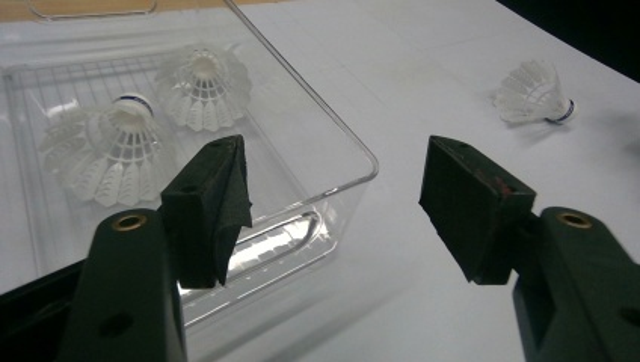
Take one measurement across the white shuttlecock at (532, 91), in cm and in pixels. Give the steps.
Real size: about 6.1 cm
Opposite edges: (531, 60), (534, 121)
Size in the image = sqrt((534 - 531)^2 + (121 - 60)^2) = 61 px
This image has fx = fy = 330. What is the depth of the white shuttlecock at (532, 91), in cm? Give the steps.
Depth = focal length * real size / size in the image = 330 * 6.1 / 61 = 33.0 cm
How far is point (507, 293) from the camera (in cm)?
20.6
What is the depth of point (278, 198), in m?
0.220
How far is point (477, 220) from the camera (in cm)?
8.3
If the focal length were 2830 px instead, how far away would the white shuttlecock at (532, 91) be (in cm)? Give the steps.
Depth = focal length * real size / size in the image = 2830 * 6.1 / 61 = 283.0 cm
